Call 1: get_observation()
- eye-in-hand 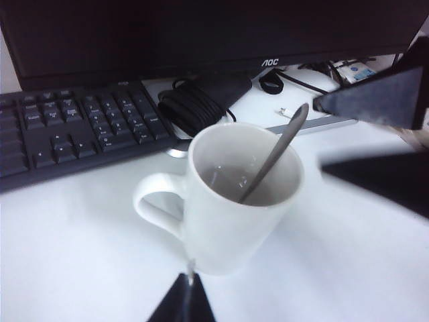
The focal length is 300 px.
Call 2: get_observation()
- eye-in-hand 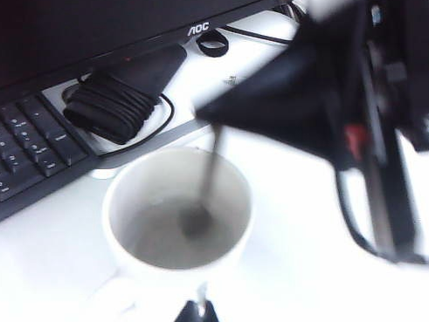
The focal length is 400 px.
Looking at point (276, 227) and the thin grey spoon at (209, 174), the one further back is point (276, 227).
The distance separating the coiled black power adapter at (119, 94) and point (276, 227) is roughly 0.20 meters.
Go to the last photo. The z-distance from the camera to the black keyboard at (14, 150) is 0.35 meters.
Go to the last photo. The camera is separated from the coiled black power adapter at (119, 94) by 0.40 meters.
